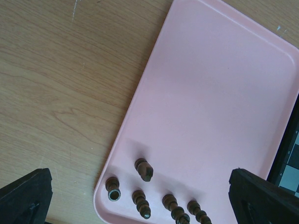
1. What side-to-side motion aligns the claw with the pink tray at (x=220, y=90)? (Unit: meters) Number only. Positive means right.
+0.11
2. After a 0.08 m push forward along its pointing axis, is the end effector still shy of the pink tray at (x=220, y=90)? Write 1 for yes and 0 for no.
1
